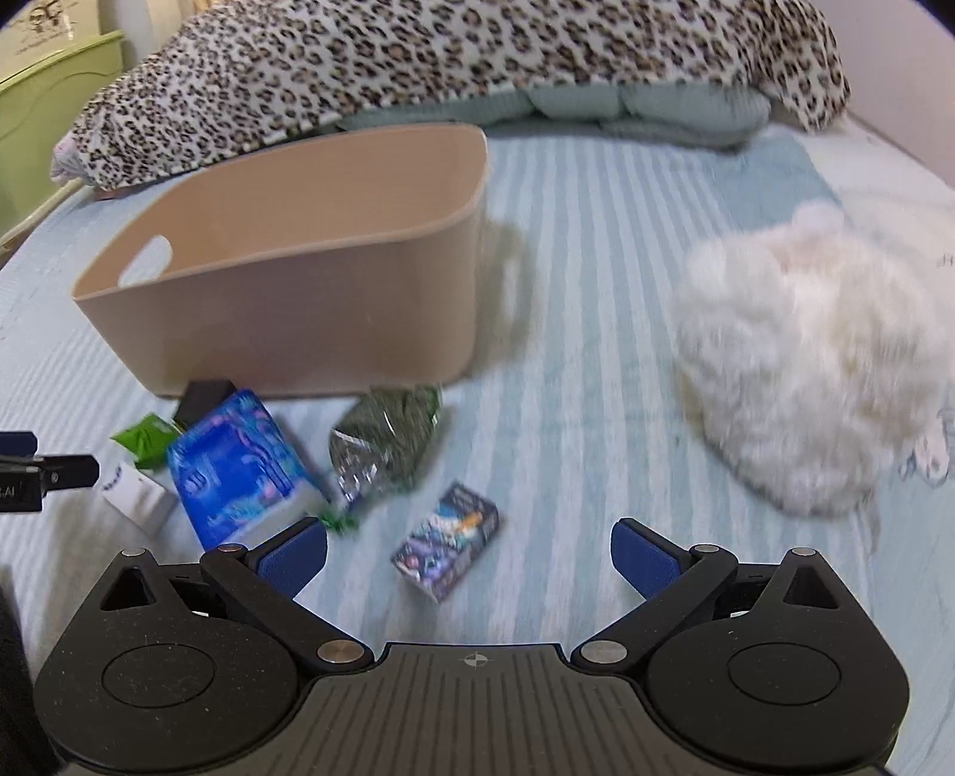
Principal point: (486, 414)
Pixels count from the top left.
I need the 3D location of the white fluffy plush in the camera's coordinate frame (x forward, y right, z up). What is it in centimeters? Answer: (16.1, 15.3, 2.2)
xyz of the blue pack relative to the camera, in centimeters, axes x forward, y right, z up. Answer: (20.3, -12.1, -2.7)
